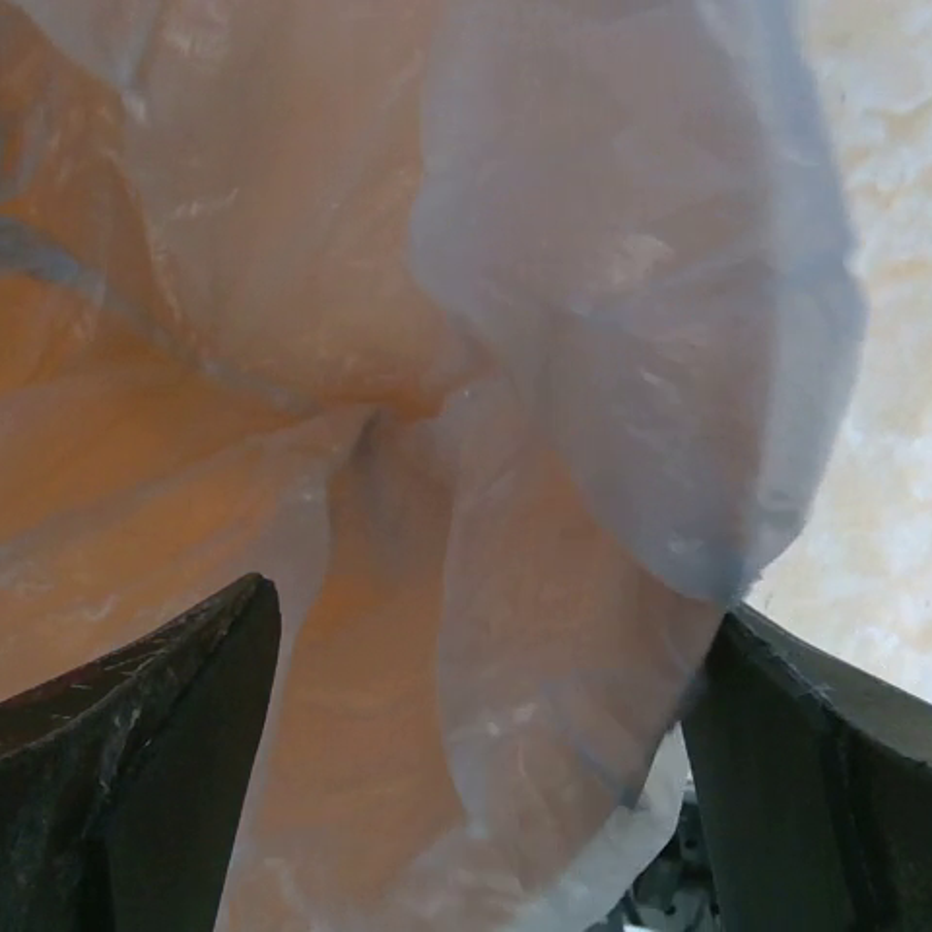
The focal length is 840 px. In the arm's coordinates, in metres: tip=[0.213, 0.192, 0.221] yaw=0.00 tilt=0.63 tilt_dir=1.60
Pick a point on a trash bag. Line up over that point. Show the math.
Trash bag: at (119, 257)
Where the gripper would land: (489, 403)
Error right in the picture ≈ -0.129 m
Error up in the picture ≈ 0.058 m
Picture right, in the arm's axes = (cos(yaw), sin(yaw)) = (cos(0.00), sin(0.00)) = (1.000, 0.000)
Picture up, in the arm's axes = (-sin(yaw), cos(yaw)) = (0.000, 1.000)
Move = error right × picture right + error up × picture up = -0.129 × (1.000, 0.000) + 0.058 × (0.000, 1.000) = (-0.129, 0.058) m
Goal = tip + move = (0.213, 0.192) + (-0.129, 0.058) = (0.084, 0.250) m
Length of the move = √((-0.129)² + 0.058²) = 0.141 m
Already lined up (within 0.02 m)? 0.141 ≥ 0.02, so no
